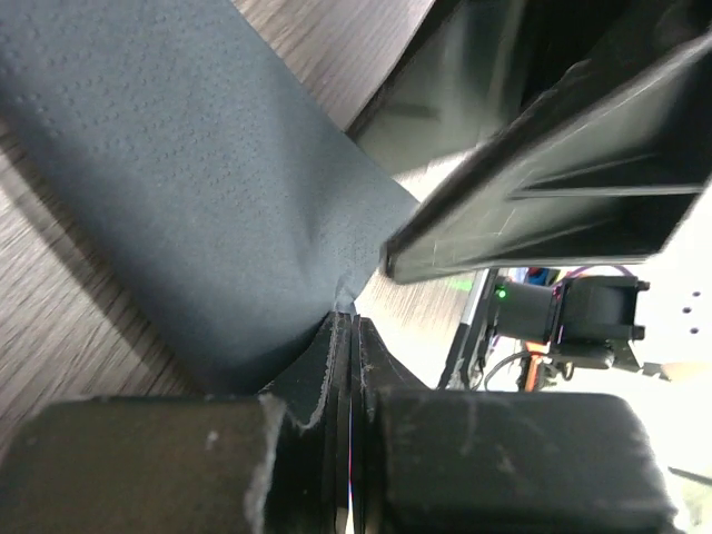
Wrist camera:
Query: Need the farther of the spot at pixel (5, 257) and the napkin at pixel (200, 189) from the camera. Tell me briefly.
Result: The napkin at pixel (200, 189) is farther.
Query: Please tell me the depth of the spot at pixel (27, 87) as seen from the camera. Tell me briefly.
Result: That's 6.6cm.
Query: How far from the camera would you say the spot at pixel (517, 37) is? Tell me briefly.
Result: Its depth is about 13.7cm.
Query: What is the distance between the camera and the spot at pixel (258, 316)? Tell me briefly.
Result: I'd say 12.1cm.
Query: What distance is the spot at pixel (535, 61) from the camera at? Tell me briefly.
Result: 14.6cm, roughly.
Query: What's the depth of the spot at pixel (663, 61) in this frame? Tell me briefly.
Result: Somewhere near 8.5cm.
Query: I want to know how far the spot at pixel (200, 87) is from the camera. Tell me briefly.
Result: The depth is 9.5cm.
Query: dist the napkin at pixel (200, 189) to the spot at pixel (5, 257)? Tell me briefly.
Result: Around 4.2cm.
